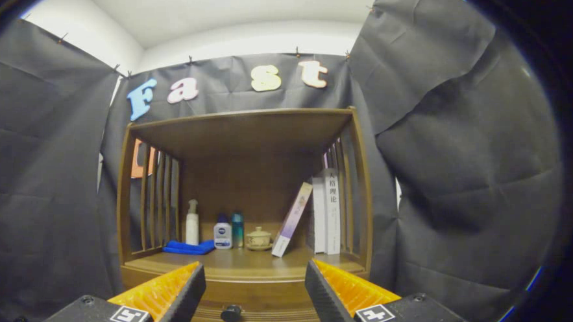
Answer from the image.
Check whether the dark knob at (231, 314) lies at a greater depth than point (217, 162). nope
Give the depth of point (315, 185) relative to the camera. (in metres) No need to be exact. 0.59 metres
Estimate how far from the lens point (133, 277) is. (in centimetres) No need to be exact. 29 centimetres
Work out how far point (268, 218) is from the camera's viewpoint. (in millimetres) 756 millimetres
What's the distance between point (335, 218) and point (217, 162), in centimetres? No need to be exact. 52 centimetres
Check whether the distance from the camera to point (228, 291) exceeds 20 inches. nope
